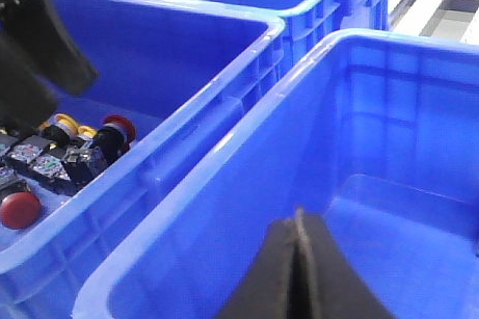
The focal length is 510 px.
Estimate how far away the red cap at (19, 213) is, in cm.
51.0
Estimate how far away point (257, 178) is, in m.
0.35
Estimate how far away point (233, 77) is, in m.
0.40
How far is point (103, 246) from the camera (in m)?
0.32
